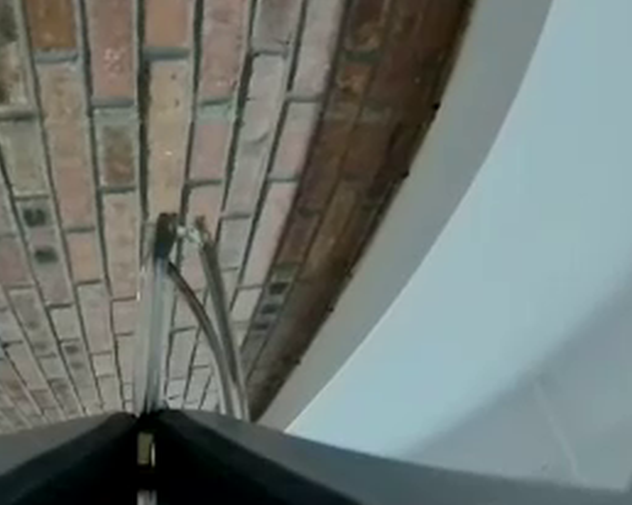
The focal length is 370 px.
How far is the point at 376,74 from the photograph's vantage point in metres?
0.495

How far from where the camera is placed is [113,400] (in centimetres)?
87.6

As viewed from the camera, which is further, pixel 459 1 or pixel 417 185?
pixel 417 185

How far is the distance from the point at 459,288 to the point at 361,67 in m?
0.411

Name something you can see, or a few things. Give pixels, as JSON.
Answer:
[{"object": "glasses", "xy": [158, 312]}]

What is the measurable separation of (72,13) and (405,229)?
1.825 feet

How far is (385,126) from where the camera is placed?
571mm

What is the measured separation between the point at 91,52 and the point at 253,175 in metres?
0.276

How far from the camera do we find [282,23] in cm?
38.6

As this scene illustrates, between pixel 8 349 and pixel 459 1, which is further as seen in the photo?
pixel 8 349

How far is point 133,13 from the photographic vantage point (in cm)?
29.5

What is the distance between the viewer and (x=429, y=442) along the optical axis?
168.0 cm

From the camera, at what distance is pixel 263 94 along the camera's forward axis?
1.432ft

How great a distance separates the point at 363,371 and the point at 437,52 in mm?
645

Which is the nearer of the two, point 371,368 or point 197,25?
point 197,25

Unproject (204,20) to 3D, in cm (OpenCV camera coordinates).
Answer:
(-9.8, -24.3, 33.9)

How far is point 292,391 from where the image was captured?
1.081 meters

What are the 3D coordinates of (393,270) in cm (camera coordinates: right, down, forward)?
(13.1, 3.1, 67.3)
